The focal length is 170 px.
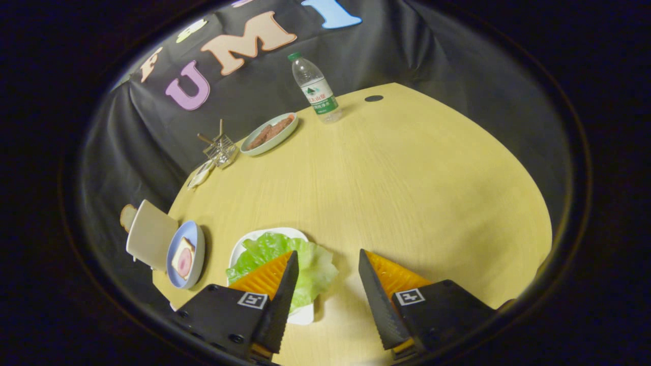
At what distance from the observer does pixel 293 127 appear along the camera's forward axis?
430mm

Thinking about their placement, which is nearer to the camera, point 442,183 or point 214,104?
point 442,183

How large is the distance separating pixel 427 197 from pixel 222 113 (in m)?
0.926

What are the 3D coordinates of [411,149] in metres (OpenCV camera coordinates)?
(0.131, -0.075, 0.241)

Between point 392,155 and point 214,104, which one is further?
point 214,104

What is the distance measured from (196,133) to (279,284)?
1027 mm

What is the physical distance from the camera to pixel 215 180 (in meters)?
0.474

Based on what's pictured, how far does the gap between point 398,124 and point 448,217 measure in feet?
0.788

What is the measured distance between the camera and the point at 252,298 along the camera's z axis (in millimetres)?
62

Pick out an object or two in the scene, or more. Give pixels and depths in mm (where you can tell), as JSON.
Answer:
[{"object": "water bottle", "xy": [315, 89]}, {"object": "blue plate", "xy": [196, 238]}, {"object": "green plate", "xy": [256, 147]}, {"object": "pale toaster", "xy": [150, 234]}, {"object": "wooden table", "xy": [406, 177], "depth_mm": 209}, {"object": "small dish", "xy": [200, 176], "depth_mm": 548}]

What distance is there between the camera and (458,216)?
0.145 metres

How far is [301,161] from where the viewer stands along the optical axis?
329mm

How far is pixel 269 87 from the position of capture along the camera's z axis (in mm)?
583

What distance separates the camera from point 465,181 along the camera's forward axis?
16.6 centimetres

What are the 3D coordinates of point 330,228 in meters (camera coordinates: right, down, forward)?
(0.001, 0.056, 0.203)

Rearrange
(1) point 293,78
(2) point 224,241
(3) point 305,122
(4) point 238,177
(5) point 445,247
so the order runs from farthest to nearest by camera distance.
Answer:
(1) point 293,78 > (3) point 305,122 > (4) point 238,177 > (2) point 224,241 > (5) point 445,247

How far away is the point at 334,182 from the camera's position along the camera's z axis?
0.256 metres

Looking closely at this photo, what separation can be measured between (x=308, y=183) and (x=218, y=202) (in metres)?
0.281
